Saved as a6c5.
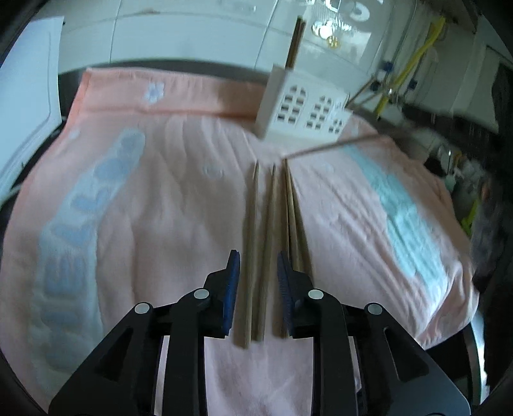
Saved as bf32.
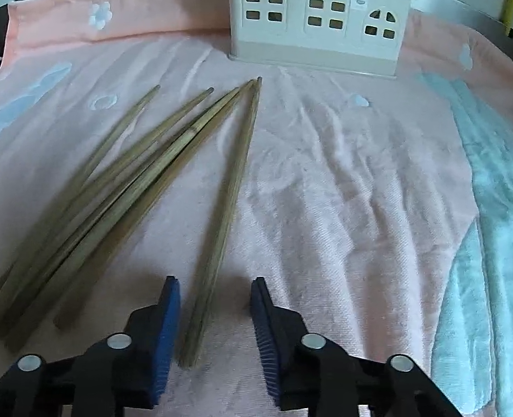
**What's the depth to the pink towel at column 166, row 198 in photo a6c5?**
Around 0.20 meters.

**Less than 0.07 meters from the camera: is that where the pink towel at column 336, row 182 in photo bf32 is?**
No.

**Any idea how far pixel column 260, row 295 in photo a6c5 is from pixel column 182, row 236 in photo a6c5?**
Around 0.09 meters.

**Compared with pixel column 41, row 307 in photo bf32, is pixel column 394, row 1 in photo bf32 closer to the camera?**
No.

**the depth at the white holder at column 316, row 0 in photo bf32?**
Around 0.24 meters.

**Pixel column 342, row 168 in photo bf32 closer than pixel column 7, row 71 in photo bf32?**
Yes.

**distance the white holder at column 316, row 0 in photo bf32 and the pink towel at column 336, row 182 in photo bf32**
Around 0.19 meters.

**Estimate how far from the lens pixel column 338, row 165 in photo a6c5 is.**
Around 0.38 meters.

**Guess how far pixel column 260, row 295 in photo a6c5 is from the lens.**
Around 0.16 meters.

